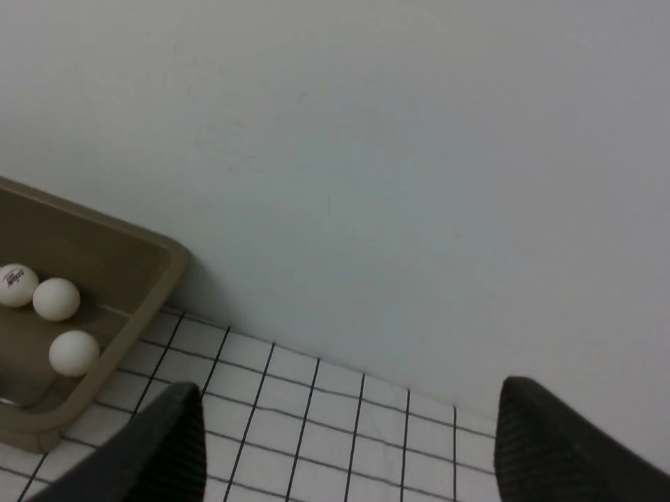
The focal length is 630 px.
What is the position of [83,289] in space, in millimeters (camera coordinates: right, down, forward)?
(-245, 38, 618)

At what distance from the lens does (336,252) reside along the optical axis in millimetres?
552

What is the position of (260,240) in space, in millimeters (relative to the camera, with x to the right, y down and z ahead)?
(-66, -10, 565)

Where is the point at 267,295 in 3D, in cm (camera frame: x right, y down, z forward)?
(-6.4, 4.2, 60.4)

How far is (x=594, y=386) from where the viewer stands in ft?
1.90

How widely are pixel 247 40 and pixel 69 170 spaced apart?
223 millimetres

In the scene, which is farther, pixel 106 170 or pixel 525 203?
pixel 106 170

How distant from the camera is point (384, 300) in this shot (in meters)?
0.57

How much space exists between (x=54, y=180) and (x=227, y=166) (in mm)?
175

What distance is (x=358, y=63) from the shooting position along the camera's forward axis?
0.45 metres

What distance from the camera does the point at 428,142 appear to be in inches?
18.51

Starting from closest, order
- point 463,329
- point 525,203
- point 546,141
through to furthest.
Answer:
point 546,141 → point 525,203 → point 463,329

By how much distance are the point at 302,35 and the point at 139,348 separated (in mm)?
326

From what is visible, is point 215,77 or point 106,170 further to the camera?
point 106,170

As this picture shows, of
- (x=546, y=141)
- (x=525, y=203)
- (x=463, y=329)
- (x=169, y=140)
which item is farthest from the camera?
(x=463, y=329)

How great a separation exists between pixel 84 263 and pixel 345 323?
10.02 inches

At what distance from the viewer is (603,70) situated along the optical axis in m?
0.41

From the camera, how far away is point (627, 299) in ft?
1.69

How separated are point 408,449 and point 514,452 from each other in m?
0.50

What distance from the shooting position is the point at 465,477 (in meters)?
0.57

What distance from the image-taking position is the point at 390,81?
44.9 cm

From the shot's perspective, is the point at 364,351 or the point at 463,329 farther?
the point at 364,351

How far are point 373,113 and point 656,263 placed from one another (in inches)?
9.67
